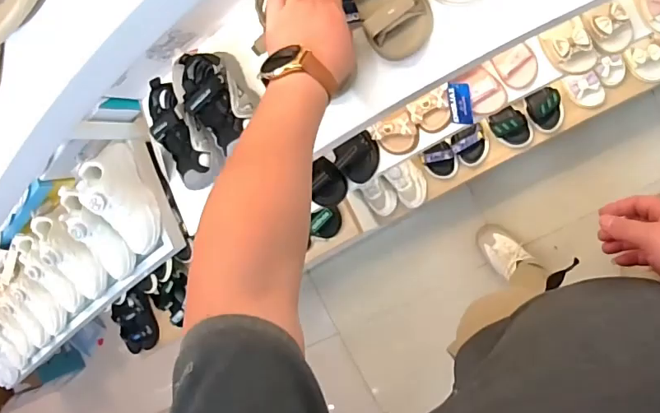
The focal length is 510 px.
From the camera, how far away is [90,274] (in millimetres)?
819

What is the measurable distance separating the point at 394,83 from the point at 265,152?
0.244 metres

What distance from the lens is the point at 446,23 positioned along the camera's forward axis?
1.824 feet

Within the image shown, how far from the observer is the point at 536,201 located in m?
1.370

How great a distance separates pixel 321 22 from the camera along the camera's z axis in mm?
504

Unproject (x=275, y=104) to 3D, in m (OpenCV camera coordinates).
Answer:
(-0.050, -0.088, 0.437)

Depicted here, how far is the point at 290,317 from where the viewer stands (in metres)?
0.358

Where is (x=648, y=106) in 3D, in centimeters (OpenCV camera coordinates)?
(86.8, -29.7, 118.7)

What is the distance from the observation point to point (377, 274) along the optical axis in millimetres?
1589

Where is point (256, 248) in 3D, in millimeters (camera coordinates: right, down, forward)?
(-54, 30, 366)

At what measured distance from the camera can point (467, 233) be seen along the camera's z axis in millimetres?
1450

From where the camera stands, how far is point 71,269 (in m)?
0.826

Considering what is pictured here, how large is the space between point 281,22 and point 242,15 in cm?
26.0

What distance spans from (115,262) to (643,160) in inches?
52.83

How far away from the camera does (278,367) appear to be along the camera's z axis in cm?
28.9
